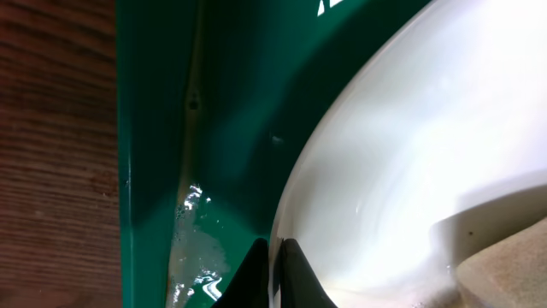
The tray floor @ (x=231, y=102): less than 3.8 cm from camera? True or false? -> False
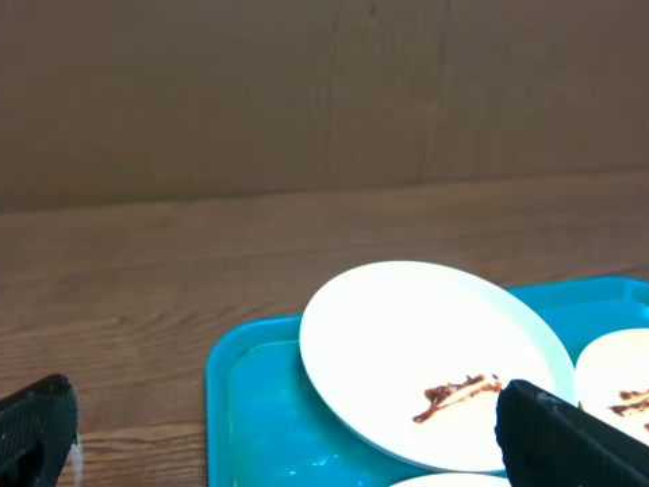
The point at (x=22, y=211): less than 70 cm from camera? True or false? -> True
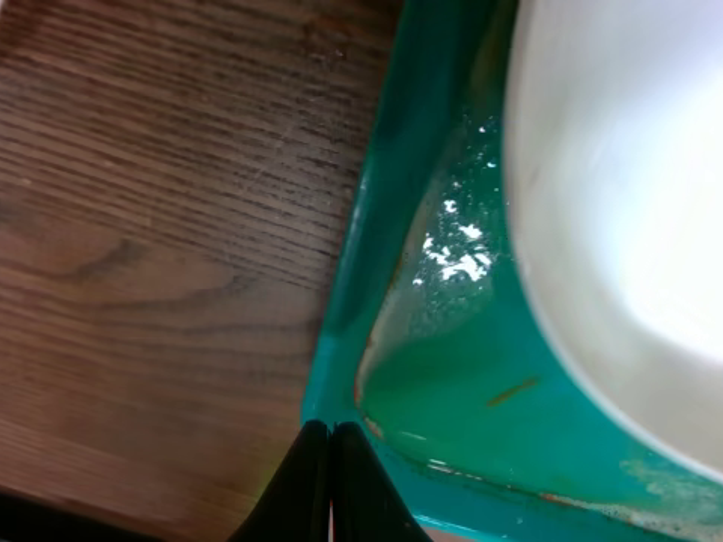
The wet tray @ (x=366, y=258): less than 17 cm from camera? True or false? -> True
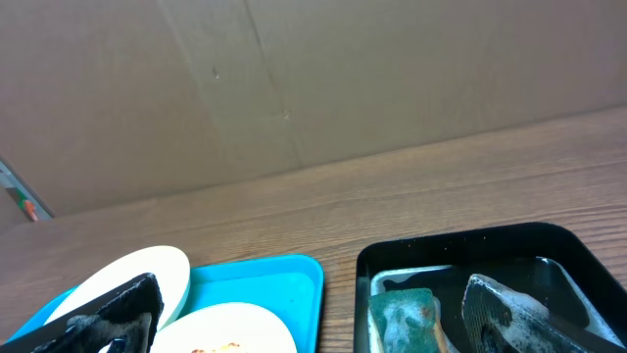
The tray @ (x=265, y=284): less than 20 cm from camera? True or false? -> False
